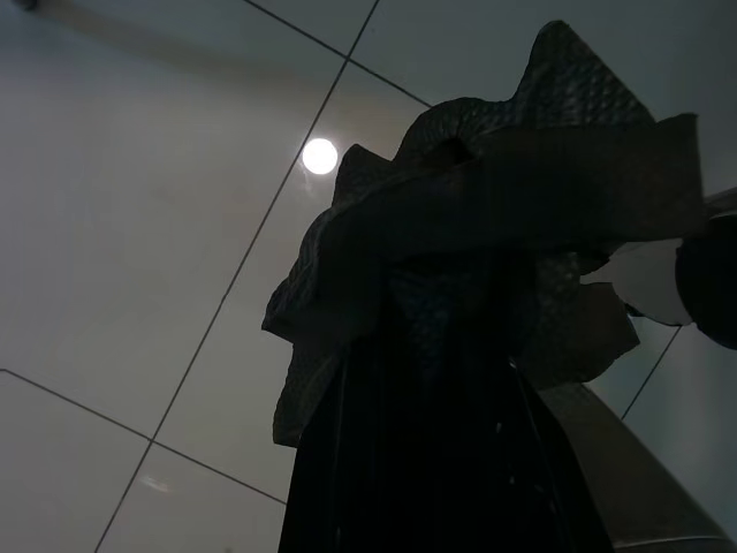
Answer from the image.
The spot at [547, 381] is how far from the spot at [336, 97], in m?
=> 0.576 m.
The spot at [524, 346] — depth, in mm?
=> 96 mm.
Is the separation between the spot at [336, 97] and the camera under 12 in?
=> No.
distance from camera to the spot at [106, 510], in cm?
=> 66.9 cm.
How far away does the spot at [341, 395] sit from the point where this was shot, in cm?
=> 8.1 cm.
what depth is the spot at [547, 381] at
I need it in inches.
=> 4.1 in.
